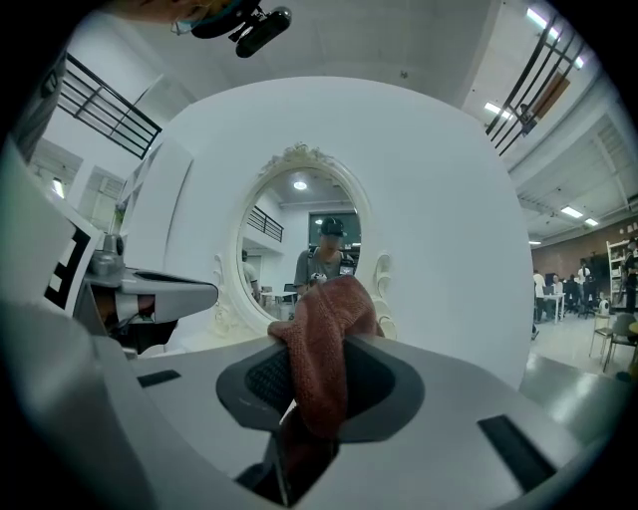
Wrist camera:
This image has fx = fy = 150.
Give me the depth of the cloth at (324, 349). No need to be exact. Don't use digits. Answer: three inches
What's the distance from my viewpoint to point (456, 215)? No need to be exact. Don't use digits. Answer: sixteen inches
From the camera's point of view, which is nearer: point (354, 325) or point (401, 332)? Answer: point (354, 325)
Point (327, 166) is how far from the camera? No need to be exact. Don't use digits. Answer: nineteen inches
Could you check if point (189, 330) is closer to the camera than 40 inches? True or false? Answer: true
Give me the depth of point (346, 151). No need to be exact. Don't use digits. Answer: twenty inches
